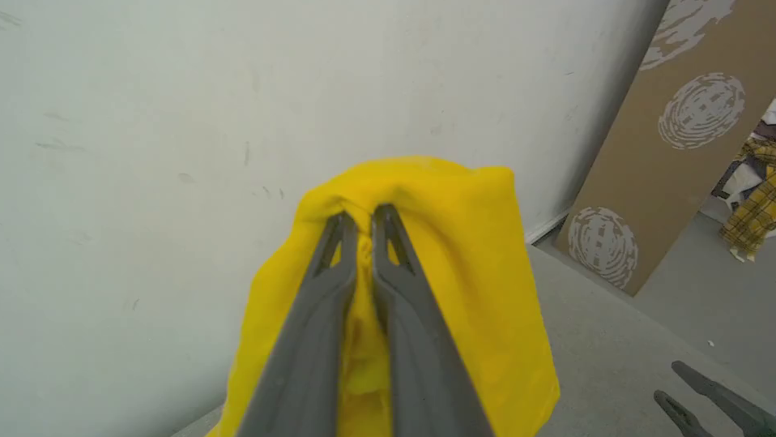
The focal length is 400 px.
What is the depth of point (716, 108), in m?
0.73
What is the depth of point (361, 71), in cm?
41.9
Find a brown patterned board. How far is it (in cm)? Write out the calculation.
Location: (703, 85)
Endpoints: (661, 23), (775, 94)
Size in the image = sqrt((775 - 661)^2 + (94 - 23)^2) = 134 px
True size: about 22.5 cm
Depth = focal length * true size / size in the image = 400 * 22.5 / 134 = 67.2 cm
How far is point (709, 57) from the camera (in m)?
0.71
